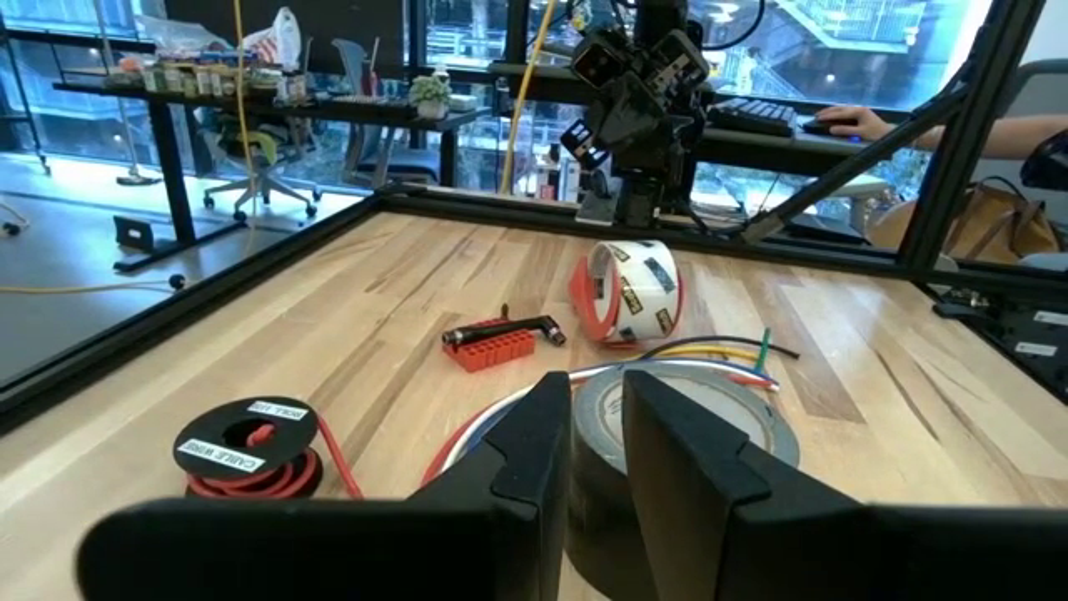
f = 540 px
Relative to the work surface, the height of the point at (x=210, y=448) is 3.6 cm.
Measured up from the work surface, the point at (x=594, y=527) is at 4.1 cm.
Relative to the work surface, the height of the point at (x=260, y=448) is 3.5 cm.
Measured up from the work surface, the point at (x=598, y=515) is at 4.9 cm.
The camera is 23.3 cm above the work surface.
